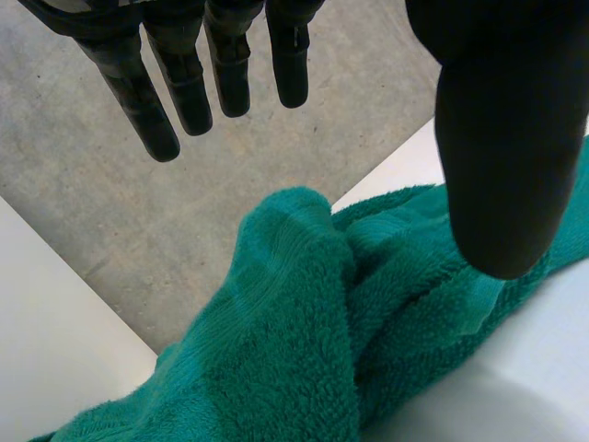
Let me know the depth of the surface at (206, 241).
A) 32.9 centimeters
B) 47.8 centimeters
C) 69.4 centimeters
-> B
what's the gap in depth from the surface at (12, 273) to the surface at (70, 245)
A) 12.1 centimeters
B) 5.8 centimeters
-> A
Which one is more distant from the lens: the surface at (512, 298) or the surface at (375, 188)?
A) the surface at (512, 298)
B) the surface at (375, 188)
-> B
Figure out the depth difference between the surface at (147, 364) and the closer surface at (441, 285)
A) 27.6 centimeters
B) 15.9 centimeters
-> A
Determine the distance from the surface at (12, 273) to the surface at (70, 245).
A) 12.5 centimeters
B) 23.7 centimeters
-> A
